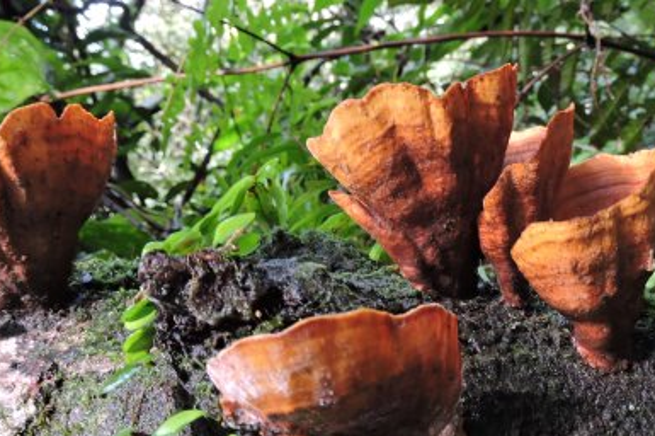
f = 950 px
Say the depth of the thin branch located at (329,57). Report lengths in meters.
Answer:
The thin branch located at (329,57) sits about 0.447 m away.
